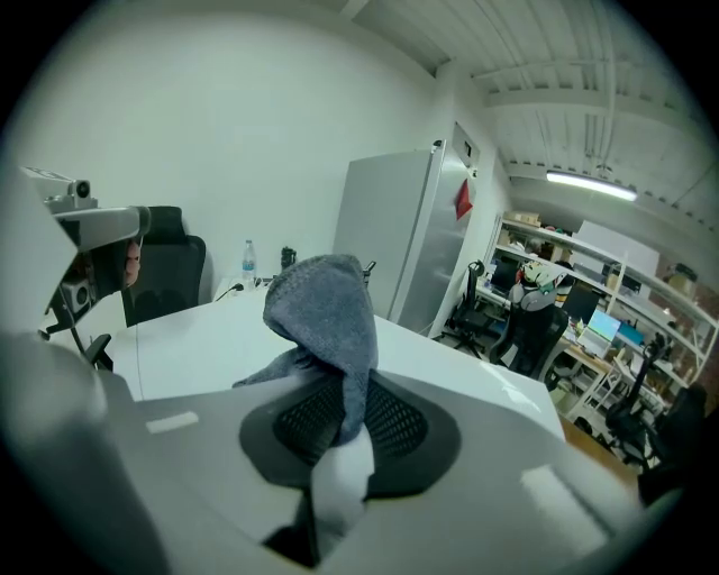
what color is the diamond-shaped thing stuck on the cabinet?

It's red.

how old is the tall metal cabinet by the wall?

Can't tell the cabinet's age from a photo.

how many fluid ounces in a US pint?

16 fl oz

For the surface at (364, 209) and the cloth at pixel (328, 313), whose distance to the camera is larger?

The surface at (364, 209).

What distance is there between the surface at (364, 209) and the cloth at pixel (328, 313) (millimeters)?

780 mm.

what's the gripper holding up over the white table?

a bluish-grey cloth

